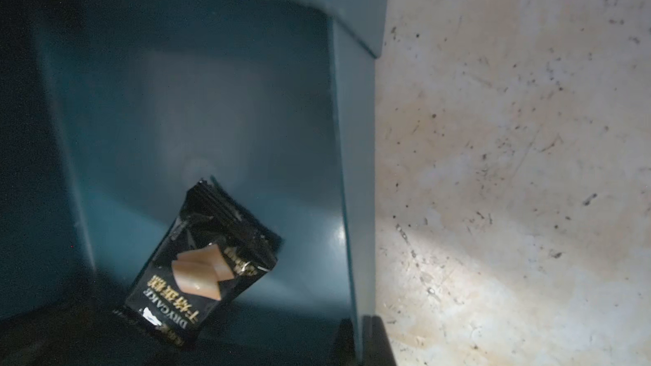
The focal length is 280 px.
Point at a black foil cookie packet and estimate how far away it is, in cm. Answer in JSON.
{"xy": [213, 255], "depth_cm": 13.4}
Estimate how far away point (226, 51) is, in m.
0.12
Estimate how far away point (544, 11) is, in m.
0.10
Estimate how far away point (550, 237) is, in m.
0.11
